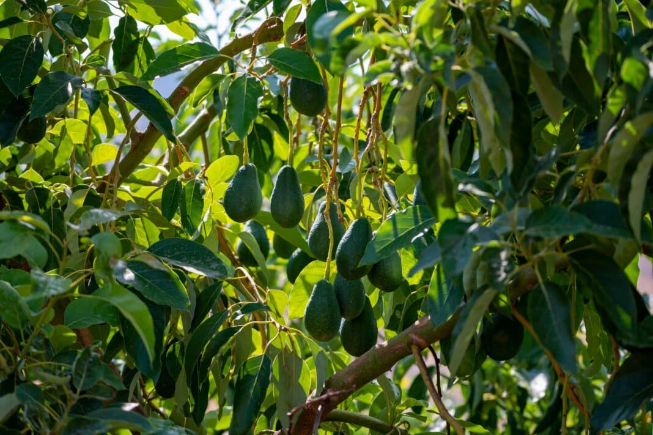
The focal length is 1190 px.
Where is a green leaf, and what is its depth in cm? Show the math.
Position in the image: (435, 169)
Opposite edges: (429, 119), (443, 220)
Span in the image = √((443 − 429)² + (220 − 119)²) = 102 px
True span ≈ 13.5 cm
Depth = focal length × true span / span in the image = 1190 × 13.5 / 102 = 157.5 cm
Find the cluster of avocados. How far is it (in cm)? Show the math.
Position in the image: (344, 248)
Opposite edges: (238, 170), (376, 334)
Span in the image = √((376 − 238)² + (334 − 170)²) = 214 px
True span ≈ 38.6 cm
Depth = focal length × true span / span in the image = 1190 × 38.6 / 214 = 214.6 cm
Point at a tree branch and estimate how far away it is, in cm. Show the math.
Position in the image: (391, 357)
Opposite edges: (289, 432), (564, 257)
Span in the image = √((564 − 289)² + (432 − 257)²) = 326 px
True span ≈ 57.0 cm
Depth = focal length × true span / span in the image = 1190 × 57.0 / 326 = 208.1 cm
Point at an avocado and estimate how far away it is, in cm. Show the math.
Position in the image: (322, 312)
Opposite edges: (321, 341), (323, 279)
Span in the image = √((323 − 321)² + (341 − 279)²) = 62 px
True span ≈ 10.6 cm
Depth = focal length × true span / span in the image = 1190 × 10.6 / 62 = 203.5 cm
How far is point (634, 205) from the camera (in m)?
1.525
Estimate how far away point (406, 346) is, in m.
2.077
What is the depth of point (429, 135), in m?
1.592
